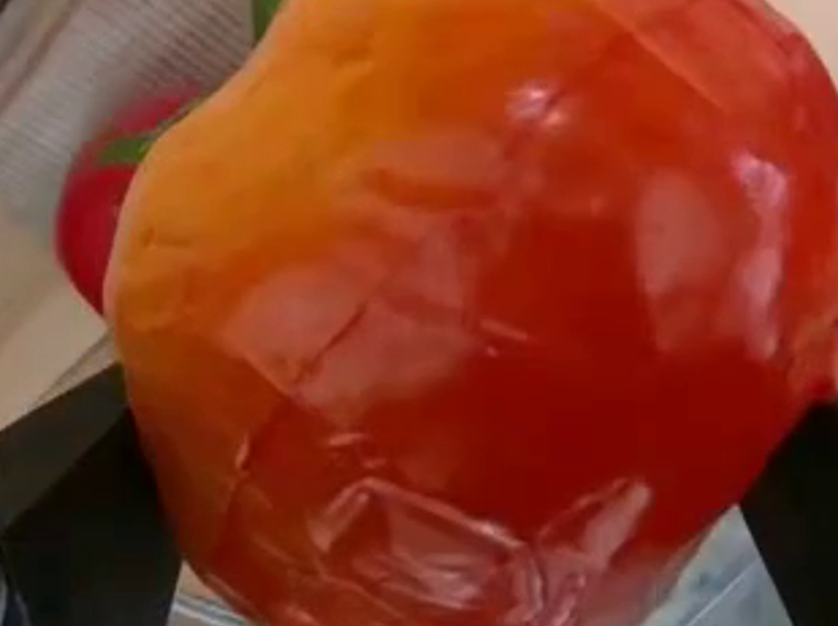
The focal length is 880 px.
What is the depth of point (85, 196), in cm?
20.4
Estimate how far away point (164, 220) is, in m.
0.079
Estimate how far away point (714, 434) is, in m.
0.074
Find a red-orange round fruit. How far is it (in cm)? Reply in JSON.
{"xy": [484, 285], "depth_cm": 6.9}
